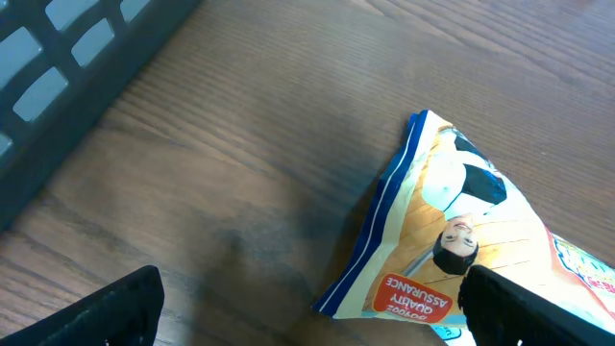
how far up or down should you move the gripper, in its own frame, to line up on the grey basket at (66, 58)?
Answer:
5.7cm up
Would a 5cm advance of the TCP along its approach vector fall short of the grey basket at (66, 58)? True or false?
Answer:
true
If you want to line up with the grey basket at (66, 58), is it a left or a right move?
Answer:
left
